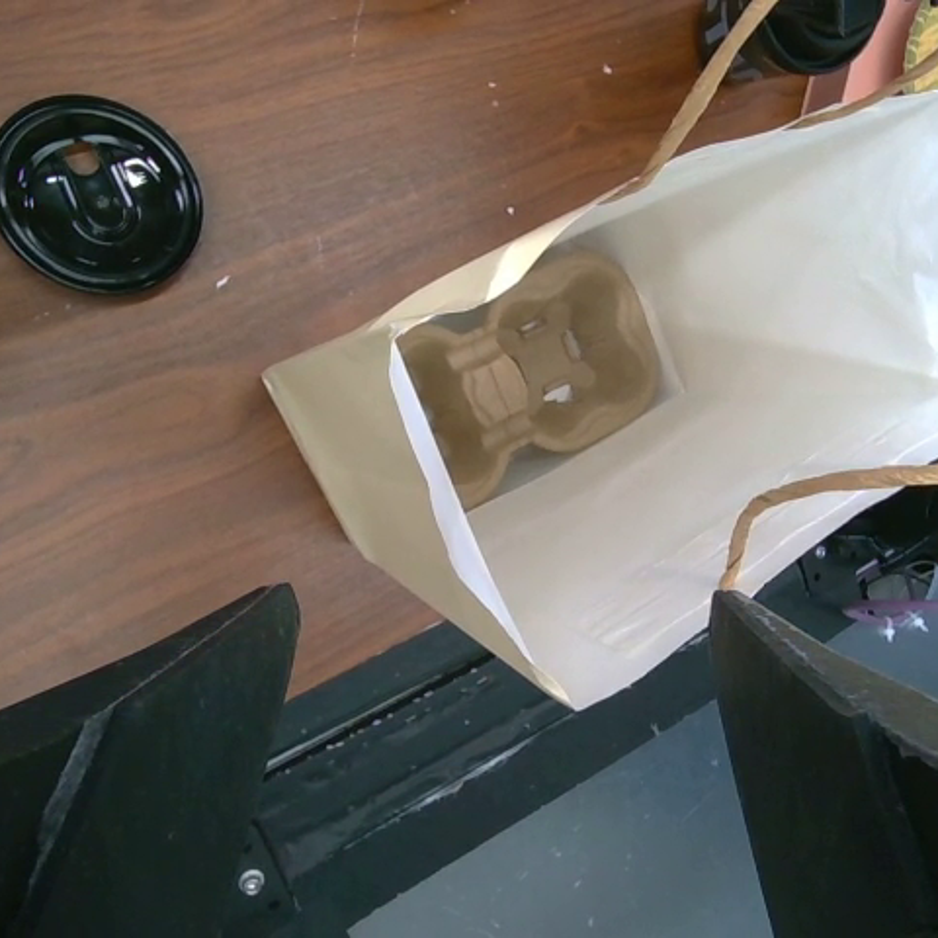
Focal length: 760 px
1. what sideways move puts the gripper in line with the black lid located at (92, 194) (cm)?
left: 20.7
2. what sideways move puts the gripper in line with the paper bag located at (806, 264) (cm)?
right: 12.1
3. If I'm looking through this camera, how far away is the black lid located at (92, 194) (cm)? Digits only.
36.4
4. What advance is still needed to bring the fingertips level with the paper bag (cm)? Digits only.
19.9
